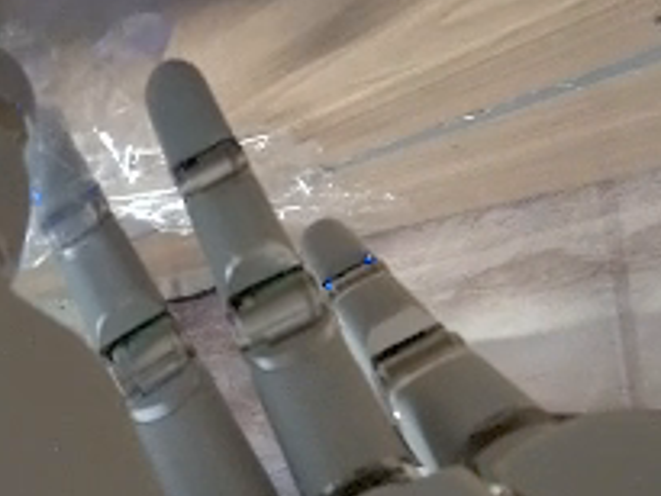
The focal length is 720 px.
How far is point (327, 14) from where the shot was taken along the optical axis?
19.1cm

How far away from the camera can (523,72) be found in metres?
0.277

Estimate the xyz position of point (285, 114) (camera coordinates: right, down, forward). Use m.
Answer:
(-0.019, -0.043, 0.268)

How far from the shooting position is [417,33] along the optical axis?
218 millimetres

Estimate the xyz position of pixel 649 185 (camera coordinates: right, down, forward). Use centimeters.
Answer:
(19.4, -3.3, 55.5)

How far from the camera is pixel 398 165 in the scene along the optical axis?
402mm

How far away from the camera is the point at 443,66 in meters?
0.252

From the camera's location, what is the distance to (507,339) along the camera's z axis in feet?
2.014

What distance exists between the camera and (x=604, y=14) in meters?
0.234

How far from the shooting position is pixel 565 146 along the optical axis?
1.391 ft

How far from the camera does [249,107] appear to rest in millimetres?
252
